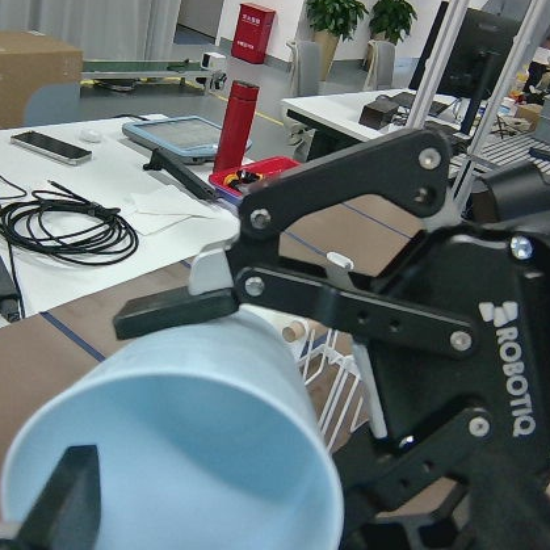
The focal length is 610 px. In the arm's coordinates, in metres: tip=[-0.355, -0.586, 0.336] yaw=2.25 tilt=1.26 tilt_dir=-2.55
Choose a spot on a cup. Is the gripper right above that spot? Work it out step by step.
Cup: at (198, 419)
Where the gripper would land: (281, 484)
Error right in the image ≈ -0.024 m
Error up in the image ≈ 0.016 m
Image right, in the arm's axes = (cos(yaw), sin(yaw)) = (cos(2.25), sin(2.25)) = (-0.628, 0.778)
Image up, in the arm's axes = (-sin(yaw), cos(yaw)) = (-0.778, -0.628)
Move = error right × image right + error up × image up = -0.024 × (-0.628, 0.778) + 0.016 × (-0.778, -0.628) = (0.003, -0.029) m
New position = tip + move = (-0.355, -0.586) + (0.003, -0.029) = (-0.352, -0.615) m
Distance to move = √(0.003² + (-0.029)²) = 0.029 m
Lined up (within 0.02 m)? 0.029 ≥ 0.02, so no
